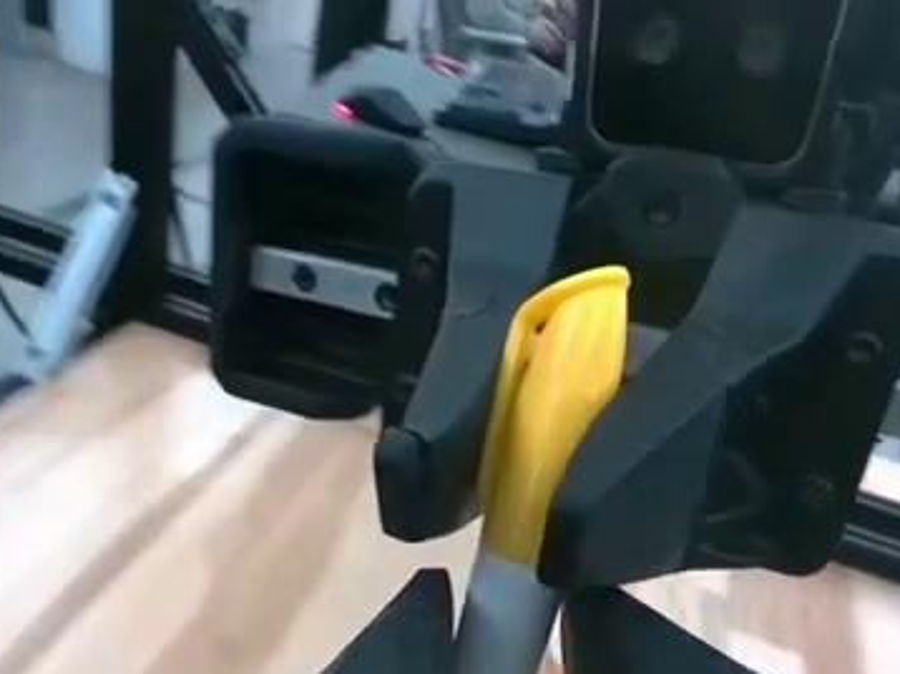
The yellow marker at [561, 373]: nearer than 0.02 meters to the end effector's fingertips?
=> no
